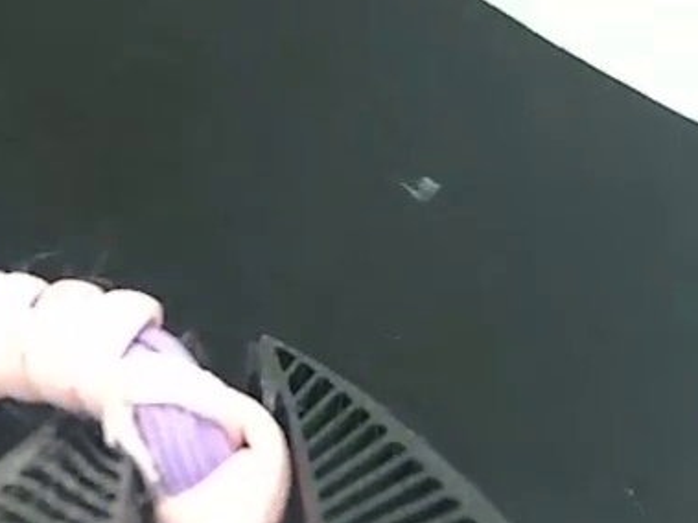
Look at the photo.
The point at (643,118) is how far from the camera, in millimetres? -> 562
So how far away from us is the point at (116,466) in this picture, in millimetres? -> 99
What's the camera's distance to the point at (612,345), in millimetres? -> 472
